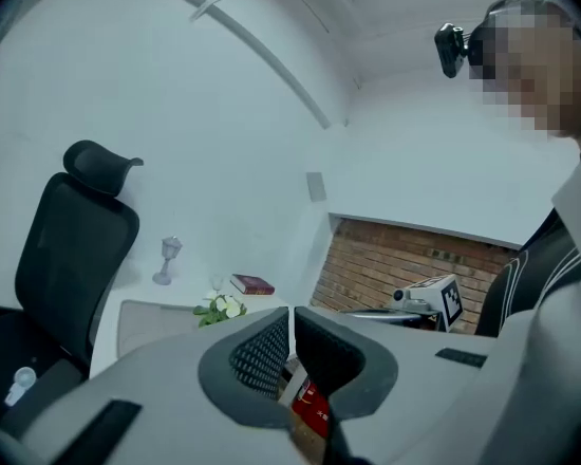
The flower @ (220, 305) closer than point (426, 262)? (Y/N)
Y
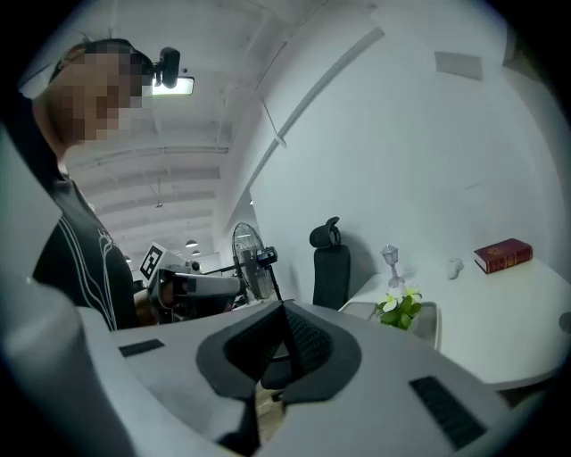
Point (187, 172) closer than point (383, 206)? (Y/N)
N
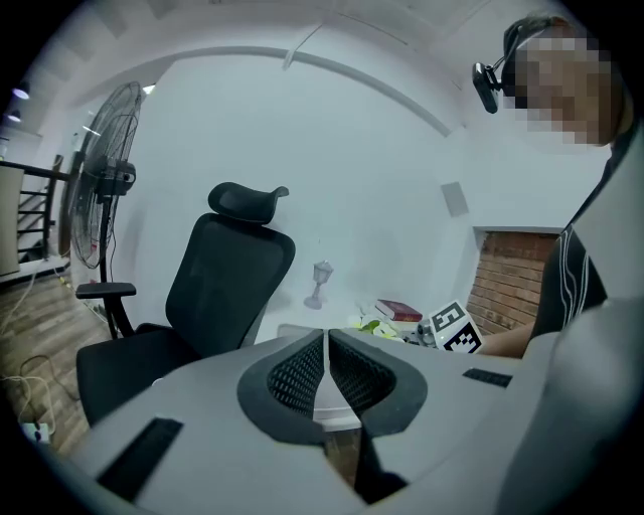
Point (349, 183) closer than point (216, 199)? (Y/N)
N
